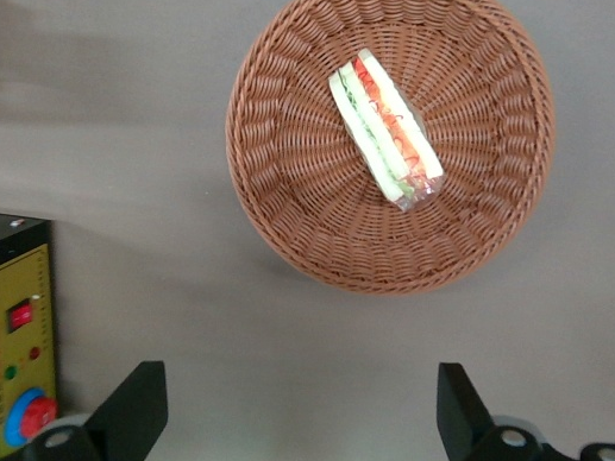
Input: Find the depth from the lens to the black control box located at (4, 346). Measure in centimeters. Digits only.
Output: 46.8
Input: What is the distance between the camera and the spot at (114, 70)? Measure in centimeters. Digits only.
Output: 47.0
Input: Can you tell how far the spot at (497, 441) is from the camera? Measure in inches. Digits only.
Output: 4.0
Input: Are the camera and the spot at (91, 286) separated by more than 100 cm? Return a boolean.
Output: False
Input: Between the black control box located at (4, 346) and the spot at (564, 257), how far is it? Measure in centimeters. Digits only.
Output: 57.5
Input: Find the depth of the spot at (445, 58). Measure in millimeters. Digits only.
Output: 417
